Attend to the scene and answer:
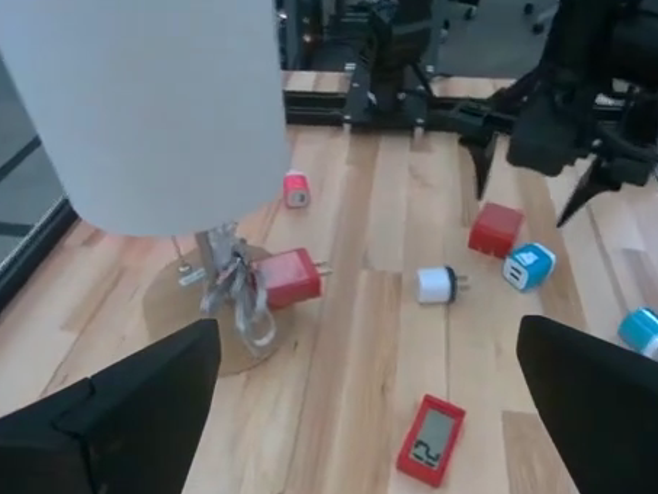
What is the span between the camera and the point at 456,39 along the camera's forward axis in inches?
130.55

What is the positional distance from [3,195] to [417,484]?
7.849 feet

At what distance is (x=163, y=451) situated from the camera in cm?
7.9

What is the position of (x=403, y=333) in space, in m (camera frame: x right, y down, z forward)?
(0.071, 0.083, 0.449)

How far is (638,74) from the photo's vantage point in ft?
1.126

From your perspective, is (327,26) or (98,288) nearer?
(98,288)

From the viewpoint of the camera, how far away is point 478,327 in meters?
0.452

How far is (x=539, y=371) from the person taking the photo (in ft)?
0.320

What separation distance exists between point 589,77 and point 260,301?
32.3 centimetres

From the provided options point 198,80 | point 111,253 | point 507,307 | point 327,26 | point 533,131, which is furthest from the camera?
point 327,26

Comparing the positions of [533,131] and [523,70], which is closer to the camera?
[533,131]

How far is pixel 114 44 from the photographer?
0.231m

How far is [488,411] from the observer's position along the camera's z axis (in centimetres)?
38.8

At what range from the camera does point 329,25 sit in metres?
2.763

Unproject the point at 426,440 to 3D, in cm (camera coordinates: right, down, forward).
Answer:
(7.5, 15.0, 36.0)

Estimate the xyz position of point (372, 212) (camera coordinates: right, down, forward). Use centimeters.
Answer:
(5.4, -4.2, 58.3)

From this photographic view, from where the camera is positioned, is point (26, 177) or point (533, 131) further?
point (26, 177)

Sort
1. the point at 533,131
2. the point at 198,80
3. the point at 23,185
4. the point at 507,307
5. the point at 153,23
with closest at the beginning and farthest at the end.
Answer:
the point at 153,23 → the point at 198,80 → the point at 533,131 → the point at 507,307 → the point at 23,185

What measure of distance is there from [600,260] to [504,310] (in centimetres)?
13.9

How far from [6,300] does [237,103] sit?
0.386 metres

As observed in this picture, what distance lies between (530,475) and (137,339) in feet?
1.198

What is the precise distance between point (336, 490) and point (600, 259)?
376 mm

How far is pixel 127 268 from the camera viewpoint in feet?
1.729
